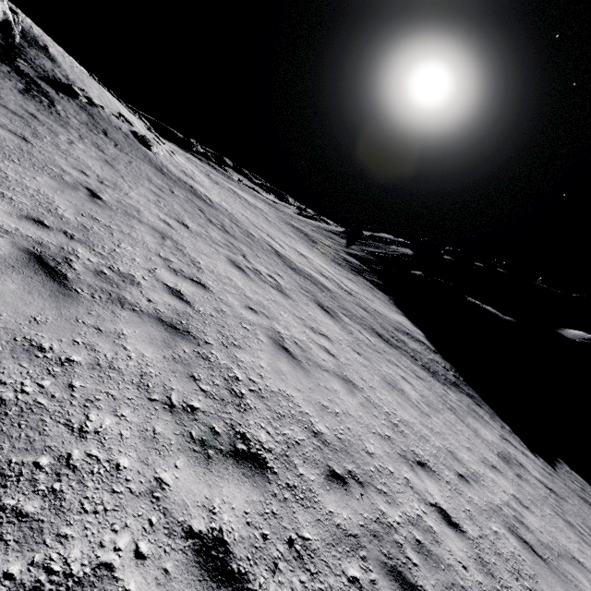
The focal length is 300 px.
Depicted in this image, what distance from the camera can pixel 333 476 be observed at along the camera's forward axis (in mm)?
3926

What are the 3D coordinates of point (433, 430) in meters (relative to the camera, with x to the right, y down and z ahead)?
(3.59, 3.52, 7.69)

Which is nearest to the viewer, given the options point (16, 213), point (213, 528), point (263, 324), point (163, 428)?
point (213, 528)

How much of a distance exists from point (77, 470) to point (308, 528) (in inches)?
87.9

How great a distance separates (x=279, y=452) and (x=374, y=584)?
1.54 m

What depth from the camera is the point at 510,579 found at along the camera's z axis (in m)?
4.38

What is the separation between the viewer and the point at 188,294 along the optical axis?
18.9ft

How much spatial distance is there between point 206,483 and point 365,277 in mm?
29559

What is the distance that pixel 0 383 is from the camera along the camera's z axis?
241cm

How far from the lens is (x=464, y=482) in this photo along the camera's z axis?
6215mm

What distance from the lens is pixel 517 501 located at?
706 centimetres

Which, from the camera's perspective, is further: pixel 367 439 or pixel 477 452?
pixel 477 452

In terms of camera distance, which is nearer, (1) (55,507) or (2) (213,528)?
(1) (55,507)

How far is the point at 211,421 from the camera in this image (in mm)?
3436

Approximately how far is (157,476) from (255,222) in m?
20.8

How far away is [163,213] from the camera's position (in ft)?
30.6

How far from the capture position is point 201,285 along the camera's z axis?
6.48m

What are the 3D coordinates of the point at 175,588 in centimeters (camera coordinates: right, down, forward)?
(-82, 200, 202)

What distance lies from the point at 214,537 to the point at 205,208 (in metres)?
14.3

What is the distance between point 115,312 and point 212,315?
185cm

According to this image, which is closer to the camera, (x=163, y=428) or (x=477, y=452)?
(x=163, y=428)

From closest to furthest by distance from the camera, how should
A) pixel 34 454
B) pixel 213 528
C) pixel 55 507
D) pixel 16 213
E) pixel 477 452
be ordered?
pixel 55 507 → pixel 34 454 → pixel 213 528 → pixel 16 213 → pixel 477 452

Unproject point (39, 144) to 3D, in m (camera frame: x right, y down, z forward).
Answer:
(-6.59, -3.88, 7.60)
